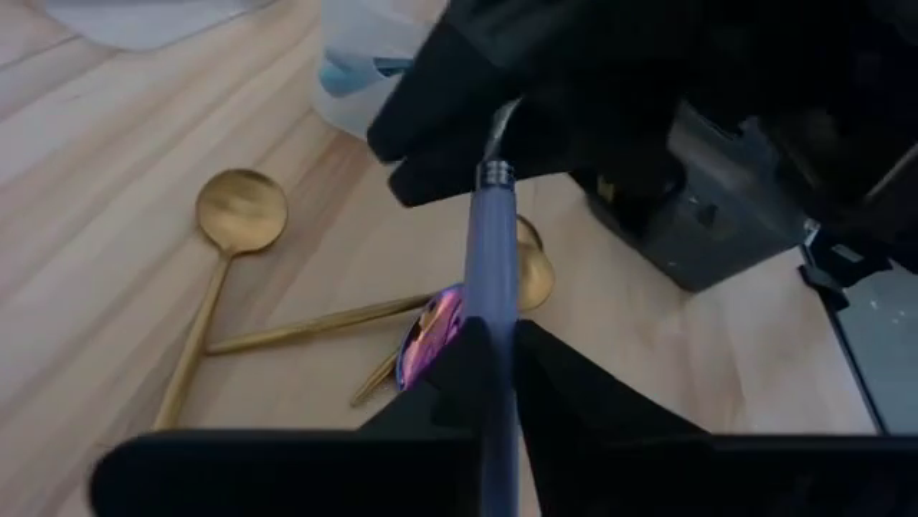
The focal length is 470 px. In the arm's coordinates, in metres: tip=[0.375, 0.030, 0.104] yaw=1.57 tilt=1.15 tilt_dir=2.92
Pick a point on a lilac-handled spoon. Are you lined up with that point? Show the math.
Lilac-handled spoon: at (491, 272)
Where the gripper would land if lowered vertically: (366, 484)
Offset right in the image: about -0.006 m, ignoring height (the point only appears right of the landing spot because of the viewpoint)
Offset up in the image: about 0.016 m
Image right, in the arm's axes = (cos(yaw), sin(yaw)) = (cos(1.57), sin(1.57)) = (0.001, 1.000)
Image up, in the arm's axes = (-sin(yaw), cos(yaw)) = (-1.000, 0.001)
Move = offset right * image right + offset up * image up = -0.006 * (0.001, 1.000) + 0.016 * (-1.000, 0.001) = (-0.016, -0.006) m
Goal = tip + move = (0.375, 0.030) + (-0.016, -0.006) = (0.359, 0.024) m
Distance to move = sqrt((-0.016)^2 + (-0.006)^2) = 0.017 m
Lined up (within 0.02 m)? 0.017 < 0.02, so yes
